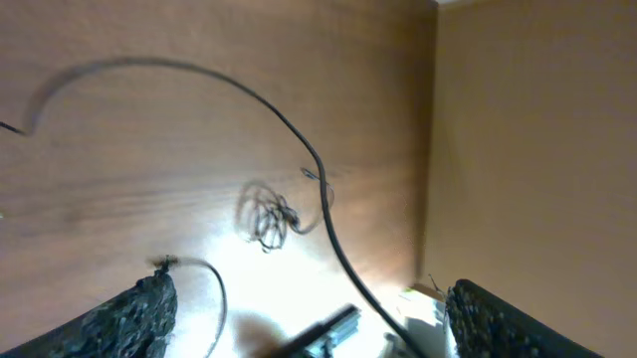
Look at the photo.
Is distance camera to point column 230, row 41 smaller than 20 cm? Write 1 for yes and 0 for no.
0
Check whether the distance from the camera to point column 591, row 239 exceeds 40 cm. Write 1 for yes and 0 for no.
1
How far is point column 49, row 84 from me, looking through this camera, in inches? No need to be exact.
12 in
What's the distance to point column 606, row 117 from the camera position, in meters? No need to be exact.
0.67 m
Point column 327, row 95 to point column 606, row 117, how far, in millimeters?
590 mm
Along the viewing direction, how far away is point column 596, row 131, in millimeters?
681 mm
